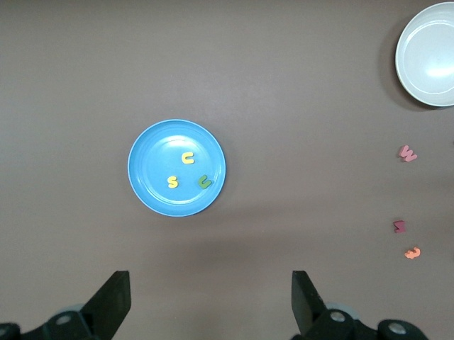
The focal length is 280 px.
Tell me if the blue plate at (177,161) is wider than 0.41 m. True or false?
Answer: False
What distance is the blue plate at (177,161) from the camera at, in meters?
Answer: Approximately 0.571 m
